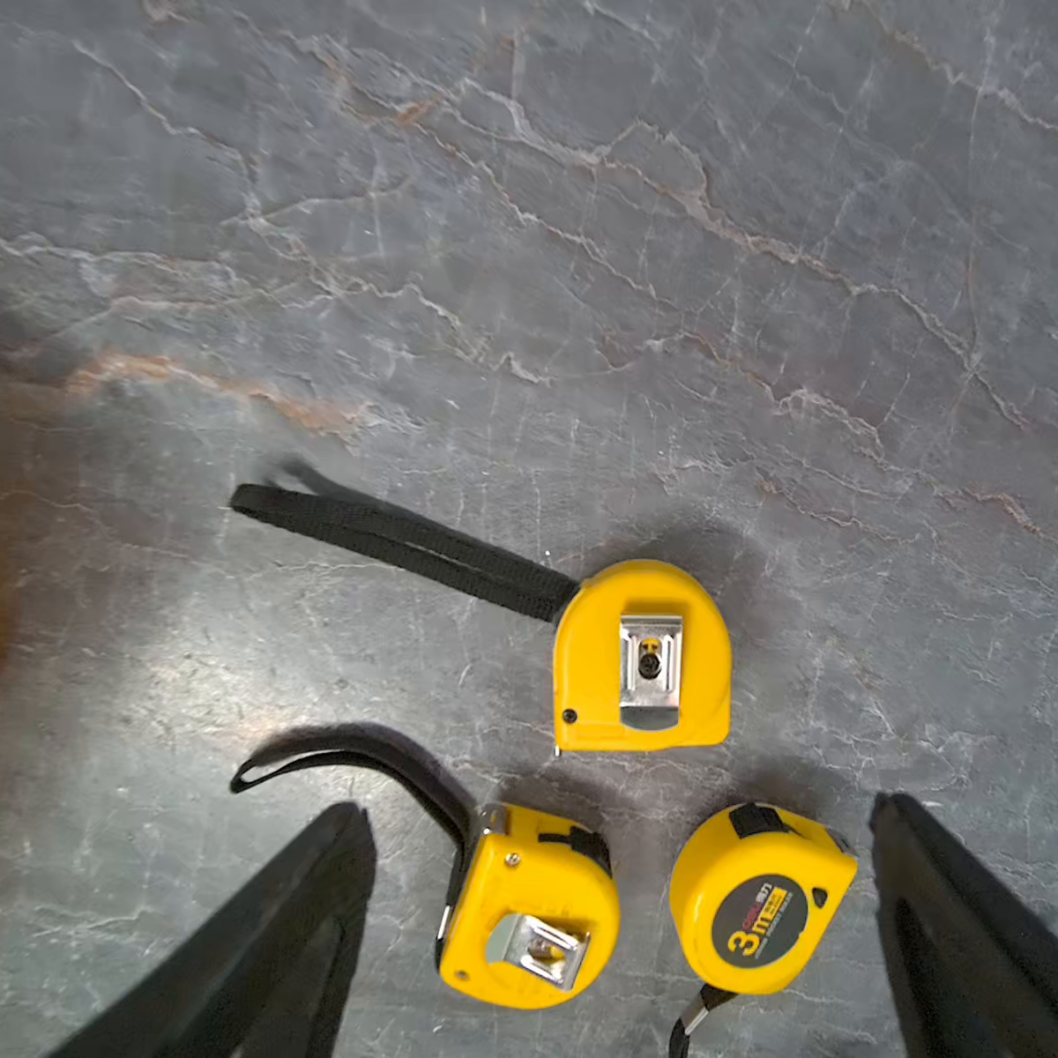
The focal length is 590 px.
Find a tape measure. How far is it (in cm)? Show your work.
Pixel: (766, 872)
Edges: (670, 901), (802, 969)
Size in the image = √((802 - 670)² + (969 - 901)²) = 148 px
Actual size ≈ 5.5 cm
Distance = focal length · actual size / size in the image = 590 · 5.5 / 148 = 21.9 cm
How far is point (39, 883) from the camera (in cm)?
19.8
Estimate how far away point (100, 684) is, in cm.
19.1
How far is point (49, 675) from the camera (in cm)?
18.8
